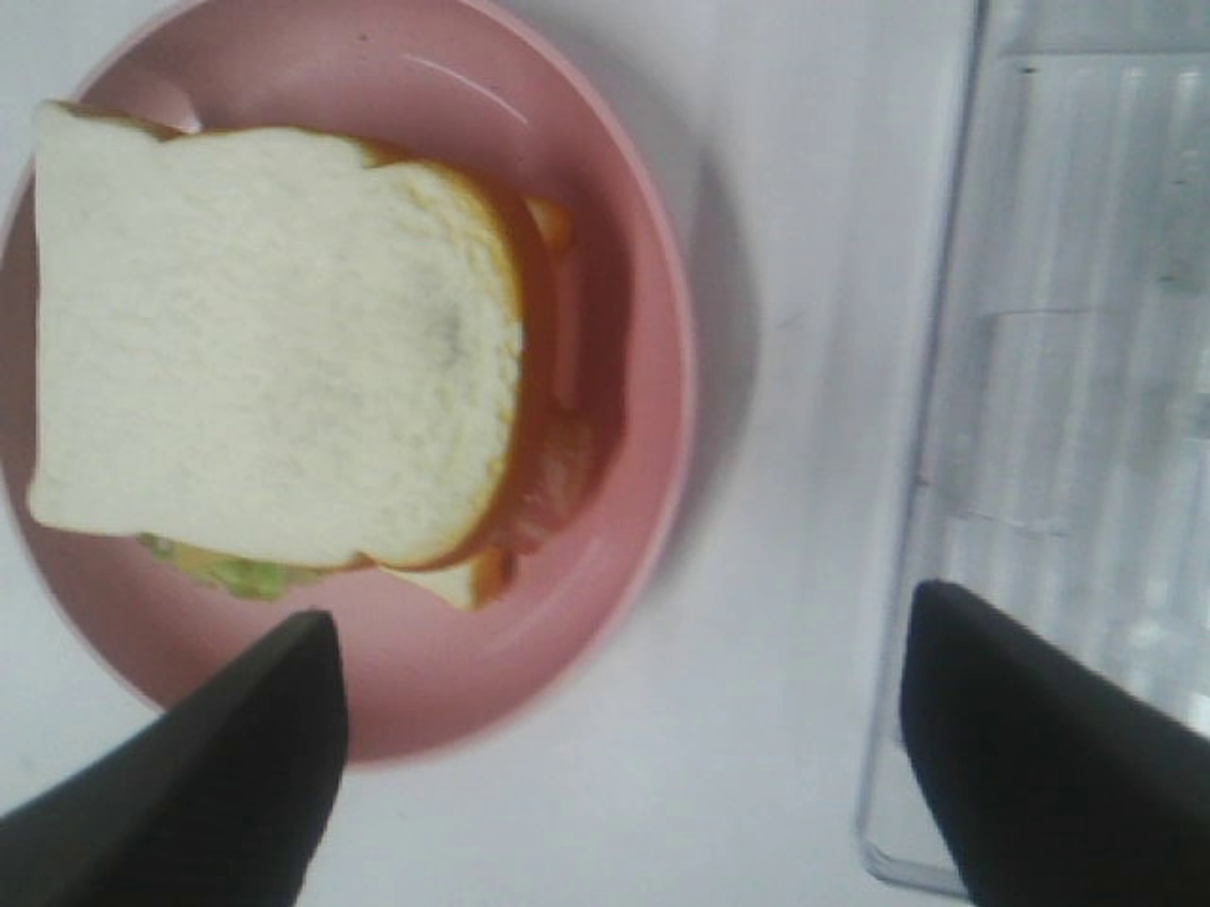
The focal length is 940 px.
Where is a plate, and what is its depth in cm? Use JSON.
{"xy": [450, 80], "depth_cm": 24.8}
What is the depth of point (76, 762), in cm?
31.5
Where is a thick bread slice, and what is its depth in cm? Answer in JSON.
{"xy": [295, 329], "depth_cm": 21.7}
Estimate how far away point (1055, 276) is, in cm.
22.4
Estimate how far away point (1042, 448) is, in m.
0.228
